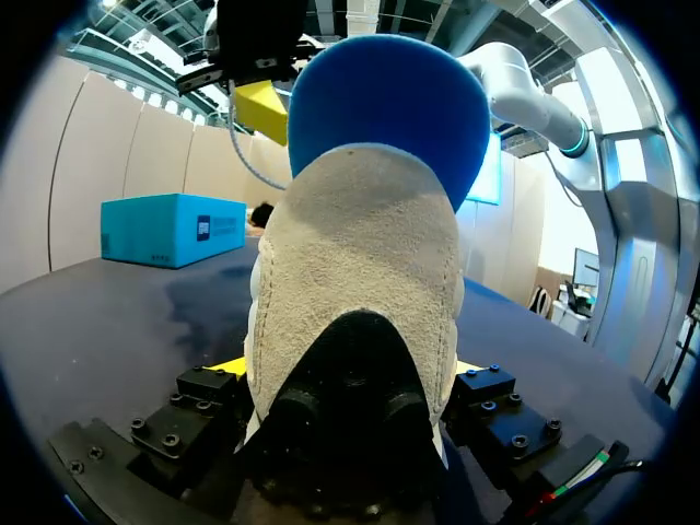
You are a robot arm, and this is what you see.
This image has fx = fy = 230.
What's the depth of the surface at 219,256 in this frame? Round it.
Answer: Its depth is about 49 cm.
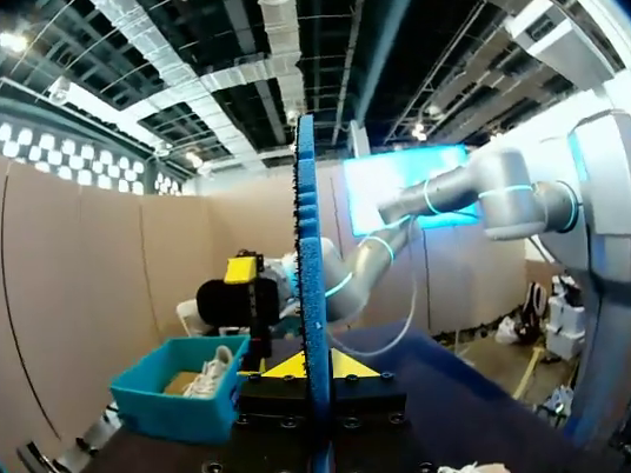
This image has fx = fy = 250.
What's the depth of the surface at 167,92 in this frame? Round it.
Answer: Its depth is about 401 cm.
